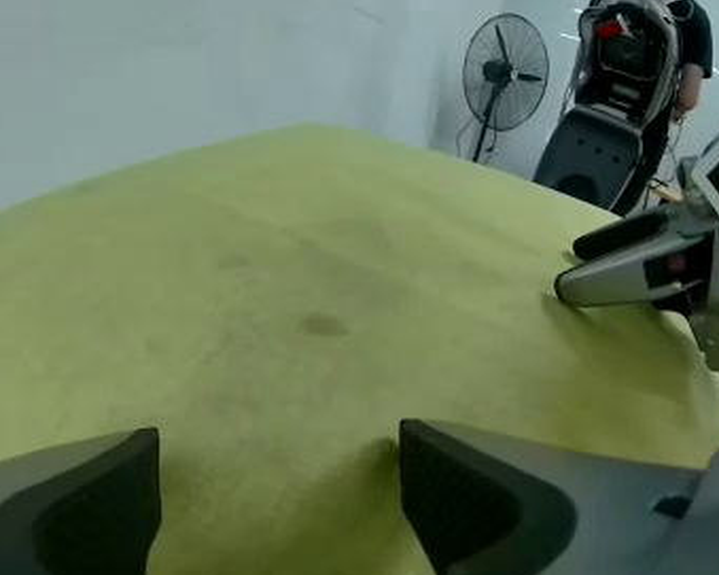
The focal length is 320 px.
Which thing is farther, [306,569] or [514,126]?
[514,126]

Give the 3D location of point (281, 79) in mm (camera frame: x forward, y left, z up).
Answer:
(651, 161, 489)

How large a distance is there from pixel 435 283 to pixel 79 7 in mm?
531

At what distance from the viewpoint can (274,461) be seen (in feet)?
0.347

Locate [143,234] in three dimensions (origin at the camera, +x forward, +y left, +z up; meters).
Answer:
(0.188, 0.150, 0.038)

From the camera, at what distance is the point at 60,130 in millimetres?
275

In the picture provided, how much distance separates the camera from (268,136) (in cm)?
44.4

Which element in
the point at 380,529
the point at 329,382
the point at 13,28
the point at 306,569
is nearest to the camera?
the point at 306,569

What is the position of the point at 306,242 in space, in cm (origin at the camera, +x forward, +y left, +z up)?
(22.2, 3.6, 3.1)

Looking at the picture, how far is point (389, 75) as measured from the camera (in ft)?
3.974

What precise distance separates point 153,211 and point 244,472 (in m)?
0.213

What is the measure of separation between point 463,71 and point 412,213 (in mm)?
2016

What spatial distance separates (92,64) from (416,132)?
185.7 centimetres

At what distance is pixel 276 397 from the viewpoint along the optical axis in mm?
126

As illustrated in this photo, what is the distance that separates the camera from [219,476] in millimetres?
96

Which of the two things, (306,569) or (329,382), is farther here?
(329,382)

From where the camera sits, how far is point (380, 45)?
1.041 m

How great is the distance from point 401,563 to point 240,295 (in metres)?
0.143

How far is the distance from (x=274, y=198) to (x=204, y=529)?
0.818 feet

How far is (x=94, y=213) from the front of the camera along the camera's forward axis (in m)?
0.195

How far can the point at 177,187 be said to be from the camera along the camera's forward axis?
25.6cm

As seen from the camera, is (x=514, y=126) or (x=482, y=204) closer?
(x=482, y=204)

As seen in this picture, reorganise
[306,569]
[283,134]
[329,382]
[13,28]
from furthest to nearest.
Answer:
[283,134] → [13,28] → [329,382] → [306,569]
